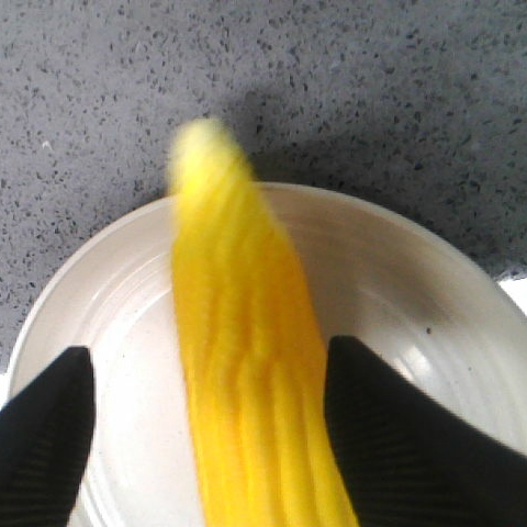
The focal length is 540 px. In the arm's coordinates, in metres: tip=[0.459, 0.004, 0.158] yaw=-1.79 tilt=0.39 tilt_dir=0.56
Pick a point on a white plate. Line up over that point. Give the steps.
White plate: pixel (391, 286)
Where the gripper would land: (242, 333)
Offset right in the image: about 0.042 m
Offset up in the image: about 0.009 m
Image right, in the arm's axes = (cos(yaw), sin(yaw)) = (cos(-1.79), sin(-1.79)) = (-0.217, -0.976)
Image up, in the arm's axes = (-sin(yaw), cos(yaw)) = (0.976, -0.217)
Move = offset right * image right + offset up * image up = 0.042 * (-0.217, -0.976) + 0.009 * (0.976, -0.217) = (0.000, -0.043) m
Target = tip + move = (0.459, 0.004) + (0.000, -0.043) = (0.459, -0.039) m
Length of the move = sqrt(0.000^2 + (-0.043)^2) = 0.043 m
Already lined up (within 0.02 m)? 0.043 >= 0.02, so no
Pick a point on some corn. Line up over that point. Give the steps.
Corn: pixel (251, 348)
Where the gripper would land: (242, 333)
Offset right in the image: about 0.003 m
Offset up in the image: about -0.003 m
Image right, in the arm's axes = (cos(yaw), sin(yaw)) = (cos(-1.79), sin(-1.79)) = (-0.217, -0.976)
Image up, in the arm's axes = (-sin(yaw), cos(yaw)) = (0.976, -0.217)
Move = offset right * image right + offset up * image up = 0.003 * (-0.217, -0.976) + (-0.003) * (0.976, -0.217) = (-0.004, -0.002) m
Target = tip + move = (0.459, 0.004) + (-0.004, -0.002) = (0.455, 0.002) m
Length of the move = sqrt((-0.004)^2 + (-0.002)^2) = 0.004 m
Already lined up (within 0.02 m)? 0.004 < 0.02, so yes
